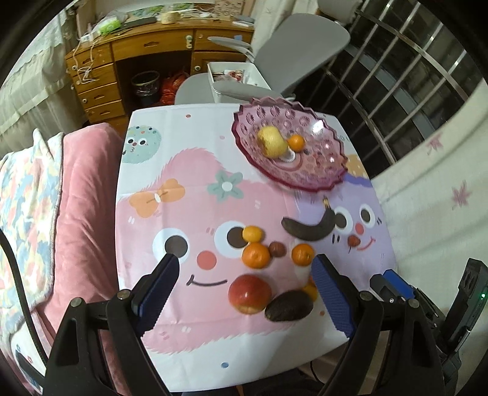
Query: Which is more close to camera, the dark banana near (313, 229) or the red apple near (250, 292)?
Result: Closer: the red apple
Query: Could you tell me the width of the yellow apple near (272, 141) in mm? No need to be exact.
Result: Something like 47 mm.
Query: Can you estimate how far the table near (146, 158) is from the red apple near (250, 292) in mm? No need to be exact.
Result: Estimated: 333 mm.
